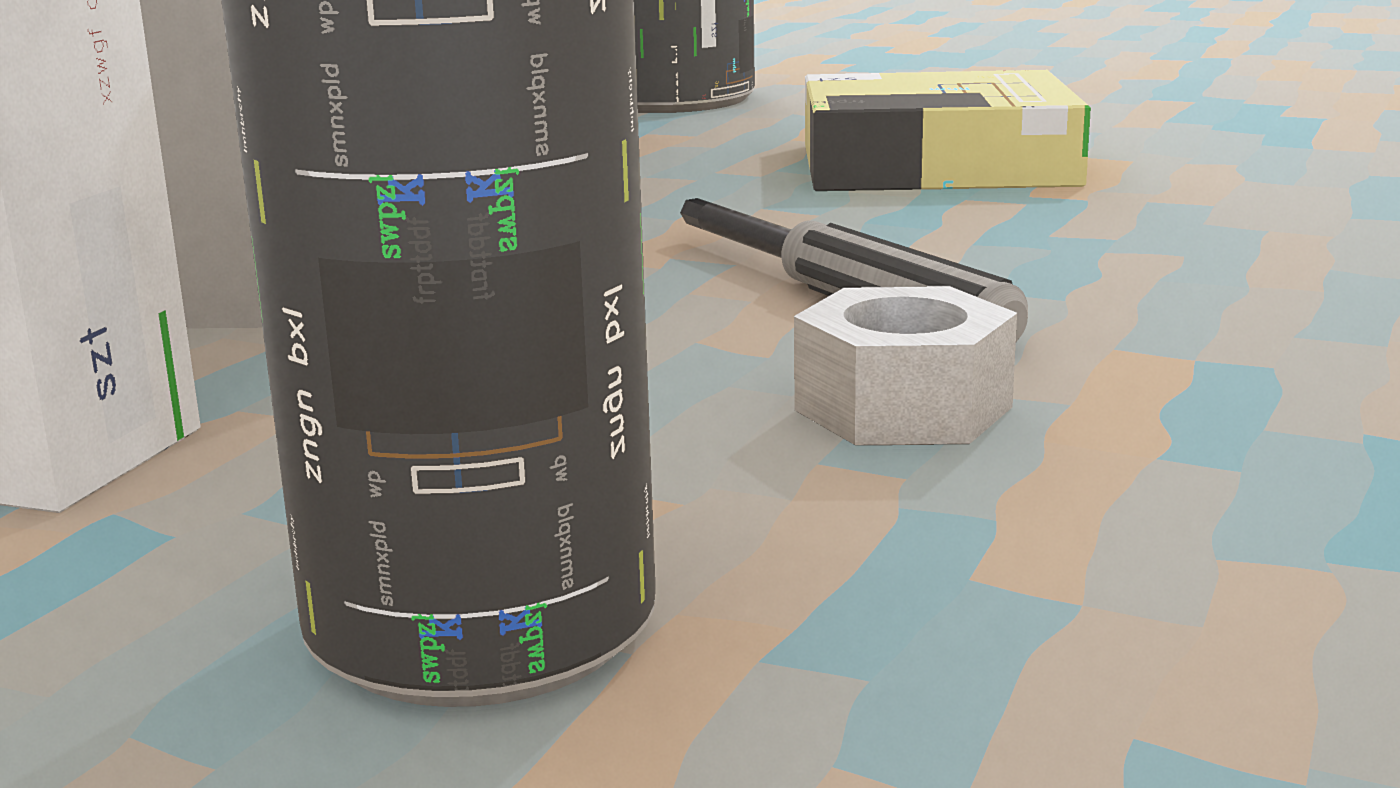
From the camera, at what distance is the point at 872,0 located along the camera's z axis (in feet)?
3.26

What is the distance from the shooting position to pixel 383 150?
0.19 m

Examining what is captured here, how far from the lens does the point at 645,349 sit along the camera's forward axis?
225 mm

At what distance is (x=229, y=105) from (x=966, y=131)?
234mm

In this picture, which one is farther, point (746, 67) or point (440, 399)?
point (746, 67)

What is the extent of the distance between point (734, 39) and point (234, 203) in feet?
1.02

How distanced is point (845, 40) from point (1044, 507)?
0.59m

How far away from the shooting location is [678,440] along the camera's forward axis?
1.020 feet

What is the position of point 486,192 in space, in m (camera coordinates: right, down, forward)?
(-0.026, -0.024, 0.192)

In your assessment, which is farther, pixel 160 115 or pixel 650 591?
pixel 160 115

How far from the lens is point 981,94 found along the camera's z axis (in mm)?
518

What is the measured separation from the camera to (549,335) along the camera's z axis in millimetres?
202

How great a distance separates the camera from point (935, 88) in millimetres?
531

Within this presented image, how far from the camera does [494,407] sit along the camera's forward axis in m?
0.20

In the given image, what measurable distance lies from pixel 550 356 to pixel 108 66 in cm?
13.2

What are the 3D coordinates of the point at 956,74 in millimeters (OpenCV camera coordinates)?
(90, -112, 557)

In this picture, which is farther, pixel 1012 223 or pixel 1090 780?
pixel 1012 223

